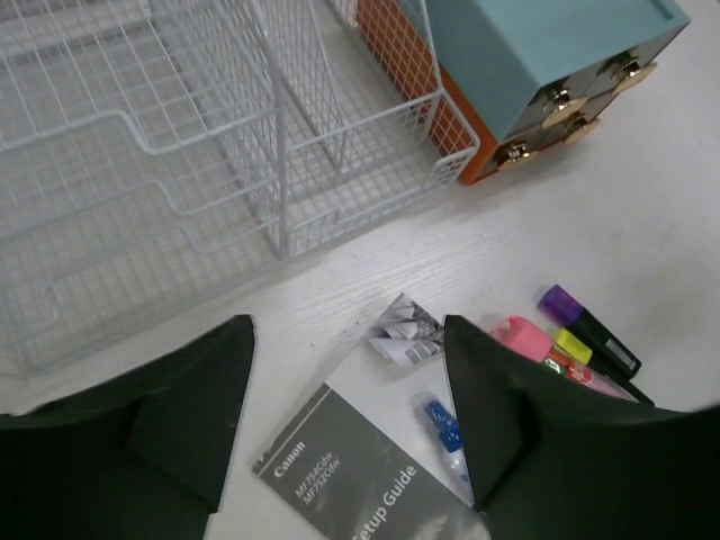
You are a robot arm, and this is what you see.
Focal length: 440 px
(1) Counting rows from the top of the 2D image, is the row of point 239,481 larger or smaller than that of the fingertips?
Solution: The row number is larger for point 239,481.
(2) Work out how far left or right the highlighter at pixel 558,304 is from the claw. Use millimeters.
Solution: Close to 186 millimeters right.
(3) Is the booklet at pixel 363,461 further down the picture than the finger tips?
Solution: Yes.
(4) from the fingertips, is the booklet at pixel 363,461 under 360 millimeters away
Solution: Yes
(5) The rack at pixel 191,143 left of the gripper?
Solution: Yes
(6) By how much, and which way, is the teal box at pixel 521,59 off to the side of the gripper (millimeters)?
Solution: Just about 119 millimeters right.
